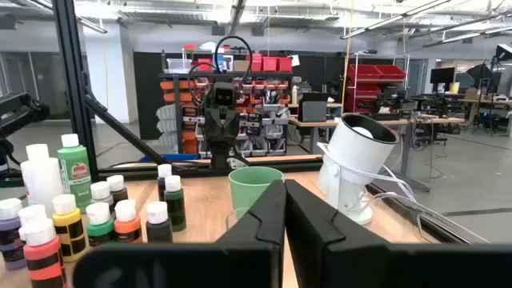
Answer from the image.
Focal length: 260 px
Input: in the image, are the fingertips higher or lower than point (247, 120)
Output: lower
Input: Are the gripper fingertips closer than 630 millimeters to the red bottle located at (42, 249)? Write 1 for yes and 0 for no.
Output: 1
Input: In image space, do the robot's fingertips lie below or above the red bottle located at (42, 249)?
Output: above
